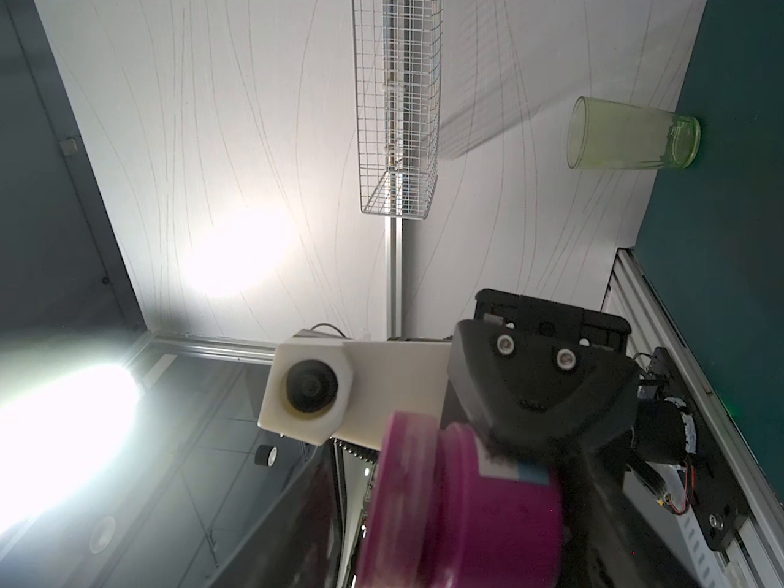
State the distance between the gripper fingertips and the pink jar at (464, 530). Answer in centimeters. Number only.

2.0

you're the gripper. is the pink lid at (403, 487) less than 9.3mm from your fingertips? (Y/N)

N

